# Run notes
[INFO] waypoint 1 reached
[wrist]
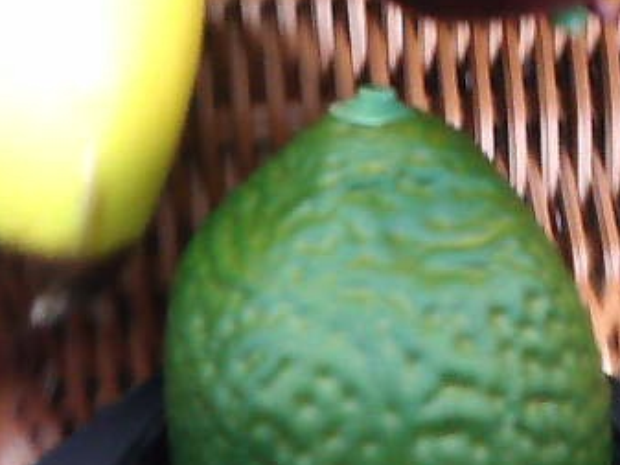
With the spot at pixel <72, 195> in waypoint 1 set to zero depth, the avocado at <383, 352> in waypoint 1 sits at -2.3 cm.
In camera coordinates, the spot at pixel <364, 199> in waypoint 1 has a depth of 8.6 cm.
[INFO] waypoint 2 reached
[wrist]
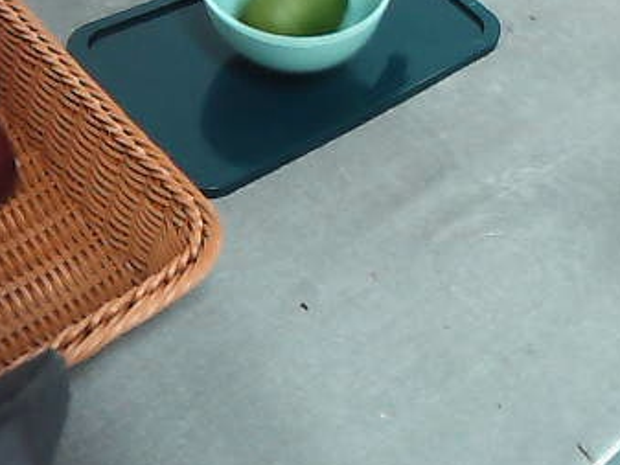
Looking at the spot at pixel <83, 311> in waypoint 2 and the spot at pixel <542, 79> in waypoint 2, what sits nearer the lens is the spot at pixel <83, 311> in waypoint 2.
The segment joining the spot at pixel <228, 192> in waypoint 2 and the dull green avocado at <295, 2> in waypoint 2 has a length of 13.0 cm.
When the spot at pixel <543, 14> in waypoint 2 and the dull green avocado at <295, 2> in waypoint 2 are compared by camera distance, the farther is the spot at pixel <543, 14> in waypoint 2.
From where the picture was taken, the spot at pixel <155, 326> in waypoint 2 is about 43.8 cm away.
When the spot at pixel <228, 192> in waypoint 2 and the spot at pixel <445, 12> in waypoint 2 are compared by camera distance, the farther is the spot at pixel <445, 12> in waypoint 2.
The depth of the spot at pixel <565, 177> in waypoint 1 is 13.3 cm.
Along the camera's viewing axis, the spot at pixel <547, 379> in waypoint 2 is 43.2 cm out.
